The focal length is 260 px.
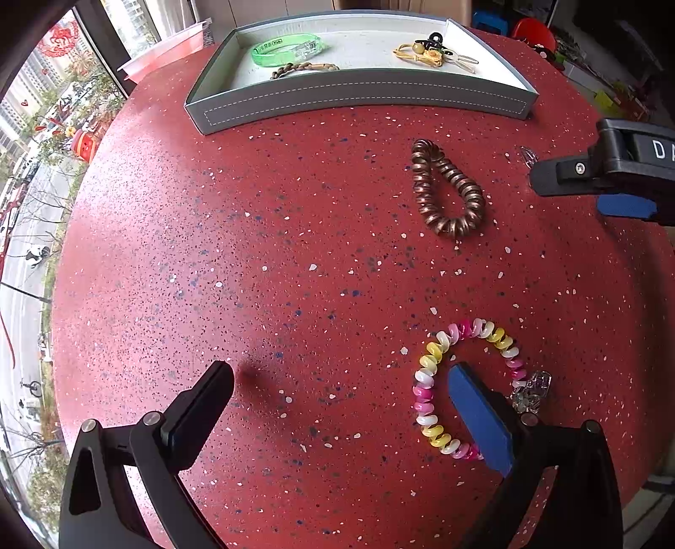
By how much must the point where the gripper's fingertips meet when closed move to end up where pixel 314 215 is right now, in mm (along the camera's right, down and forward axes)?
(-14, -75, 7)

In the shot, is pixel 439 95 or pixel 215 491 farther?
pixel 439 95

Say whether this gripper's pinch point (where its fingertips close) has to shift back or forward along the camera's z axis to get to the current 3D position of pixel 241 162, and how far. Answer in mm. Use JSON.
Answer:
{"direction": "forward", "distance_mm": 21}

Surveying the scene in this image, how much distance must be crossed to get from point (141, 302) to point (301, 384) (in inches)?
4.46

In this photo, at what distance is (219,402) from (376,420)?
0.232 feet

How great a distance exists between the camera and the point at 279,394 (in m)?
0.114

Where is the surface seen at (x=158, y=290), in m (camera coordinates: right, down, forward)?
(-0.110, 0.001, 0.130)

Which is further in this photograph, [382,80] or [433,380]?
[382,80]

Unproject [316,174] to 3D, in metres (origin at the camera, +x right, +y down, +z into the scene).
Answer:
(-0.014, -0.068, 0.145)

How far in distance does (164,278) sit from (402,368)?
0.472 ft

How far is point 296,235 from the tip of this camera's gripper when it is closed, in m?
0.067

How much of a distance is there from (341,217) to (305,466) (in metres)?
0.130

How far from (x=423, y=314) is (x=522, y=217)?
0.319 ft

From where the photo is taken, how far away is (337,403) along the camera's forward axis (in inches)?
4.42

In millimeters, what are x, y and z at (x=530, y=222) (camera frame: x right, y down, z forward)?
(123, -43, 132)

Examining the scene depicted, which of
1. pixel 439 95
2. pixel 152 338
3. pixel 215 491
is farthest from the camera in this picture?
pixel 439 95

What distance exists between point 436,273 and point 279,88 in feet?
0.518

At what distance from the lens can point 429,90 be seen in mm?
144

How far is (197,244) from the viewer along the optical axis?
13.6 centimetres

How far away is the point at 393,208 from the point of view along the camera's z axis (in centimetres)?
13.7

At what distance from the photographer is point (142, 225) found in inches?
5.65

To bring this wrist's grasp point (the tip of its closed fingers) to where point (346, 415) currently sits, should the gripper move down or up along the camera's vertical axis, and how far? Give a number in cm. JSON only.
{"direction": "down", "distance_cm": 2.4}

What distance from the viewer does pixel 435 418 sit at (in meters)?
0.102

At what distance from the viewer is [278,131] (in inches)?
6.22

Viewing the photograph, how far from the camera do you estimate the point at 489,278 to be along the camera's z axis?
0.124 metres

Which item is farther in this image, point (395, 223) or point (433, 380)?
point (395, 223)

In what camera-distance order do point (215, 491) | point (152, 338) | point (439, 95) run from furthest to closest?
1. point (439, 95)
2. point (152, 338)
3. point (215, 491)
